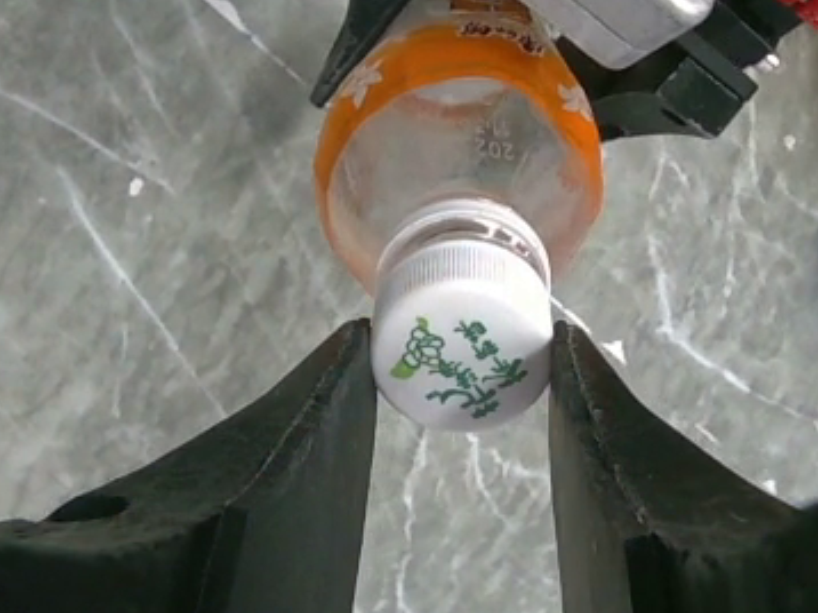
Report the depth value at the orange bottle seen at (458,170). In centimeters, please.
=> ~17.1 cm
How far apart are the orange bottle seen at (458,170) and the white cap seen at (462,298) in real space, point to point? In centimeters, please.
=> ~4.4 cm
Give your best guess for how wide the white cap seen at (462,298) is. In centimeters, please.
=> ~2.6 cm
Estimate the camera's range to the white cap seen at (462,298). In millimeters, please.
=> ~133 mm
